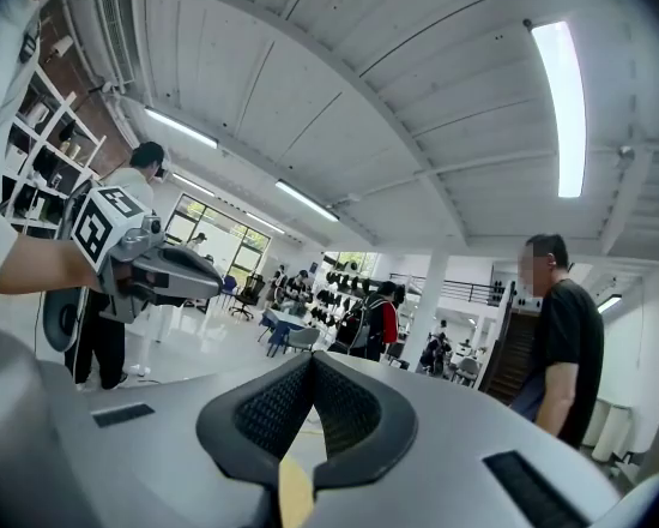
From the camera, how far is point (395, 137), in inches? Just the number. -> 53.5
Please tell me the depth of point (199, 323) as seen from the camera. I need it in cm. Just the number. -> 272.2
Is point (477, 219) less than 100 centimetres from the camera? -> no
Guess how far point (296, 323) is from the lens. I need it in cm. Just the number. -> 293.0
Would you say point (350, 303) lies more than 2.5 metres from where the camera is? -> yes
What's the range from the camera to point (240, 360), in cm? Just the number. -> 227.3
